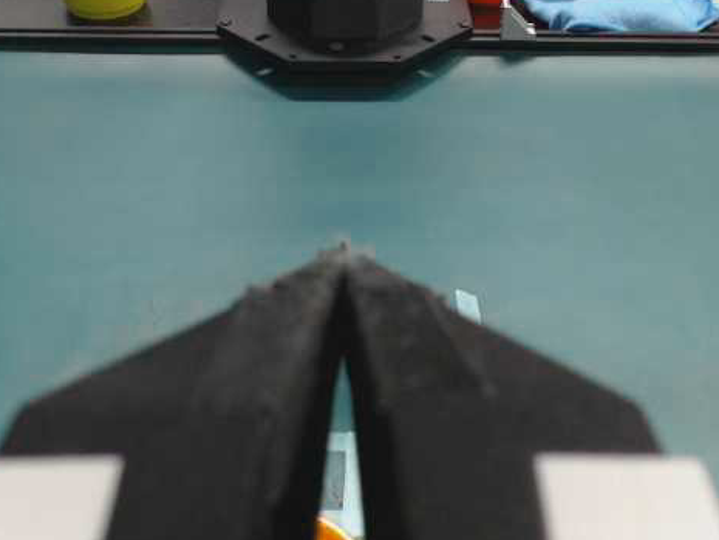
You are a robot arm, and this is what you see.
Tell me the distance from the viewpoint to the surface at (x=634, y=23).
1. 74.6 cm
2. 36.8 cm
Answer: 2. 36.8 cm
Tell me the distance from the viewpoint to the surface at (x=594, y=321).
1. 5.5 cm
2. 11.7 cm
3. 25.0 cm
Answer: 3. 25.0 cm
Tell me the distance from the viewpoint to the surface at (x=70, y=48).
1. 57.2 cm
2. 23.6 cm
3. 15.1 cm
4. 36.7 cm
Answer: 4. 36.7 cm
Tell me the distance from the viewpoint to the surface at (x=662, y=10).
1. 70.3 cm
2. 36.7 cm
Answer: 2. 36.7 cm
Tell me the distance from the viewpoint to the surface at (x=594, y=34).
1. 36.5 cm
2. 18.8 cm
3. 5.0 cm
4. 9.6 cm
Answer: 1. 36.5 cm
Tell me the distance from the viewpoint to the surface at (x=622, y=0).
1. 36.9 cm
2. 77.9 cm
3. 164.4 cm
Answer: 1. 36.9 cm
